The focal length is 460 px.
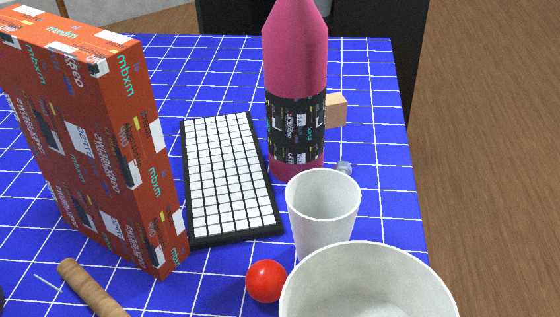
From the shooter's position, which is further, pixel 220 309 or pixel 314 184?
pixel 314 184

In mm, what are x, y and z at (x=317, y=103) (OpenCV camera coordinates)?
(53, -76, 644)

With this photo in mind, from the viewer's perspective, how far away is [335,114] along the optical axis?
816mm

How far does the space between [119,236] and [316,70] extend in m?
0.329

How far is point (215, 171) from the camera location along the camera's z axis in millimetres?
727

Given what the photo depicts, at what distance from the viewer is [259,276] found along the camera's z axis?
533mm

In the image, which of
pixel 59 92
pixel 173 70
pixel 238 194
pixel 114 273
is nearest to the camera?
pixel 59 92

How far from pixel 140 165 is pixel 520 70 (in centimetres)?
241.7

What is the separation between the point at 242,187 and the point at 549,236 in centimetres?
129.8

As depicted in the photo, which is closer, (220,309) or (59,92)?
(59,92)

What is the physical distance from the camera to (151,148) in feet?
1.610

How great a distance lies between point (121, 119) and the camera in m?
0.441

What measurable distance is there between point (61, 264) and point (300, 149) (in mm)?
351

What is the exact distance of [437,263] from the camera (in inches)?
58.08

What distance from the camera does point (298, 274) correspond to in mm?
491

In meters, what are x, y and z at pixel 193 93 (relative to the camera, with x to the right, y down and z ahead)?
(-0.176, -0.132, 0.943)

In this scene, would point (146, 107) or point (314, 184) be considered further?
point (314, 184)

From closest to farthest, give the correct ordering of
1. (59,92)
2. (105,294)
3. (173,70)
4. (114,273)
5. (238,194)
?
(59,92), (105,294), (114,273), (238,194), (173,70)

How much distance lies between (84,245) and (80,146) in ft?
0.660

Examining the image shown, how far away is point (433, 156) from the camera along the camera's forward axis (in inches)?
74.27

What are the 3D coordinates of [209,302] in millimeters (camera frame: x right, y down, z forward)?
(-85, 174, 564)

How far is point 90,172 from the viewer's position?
1.717 ft

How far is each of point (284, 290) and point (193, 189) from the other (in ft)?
0.927
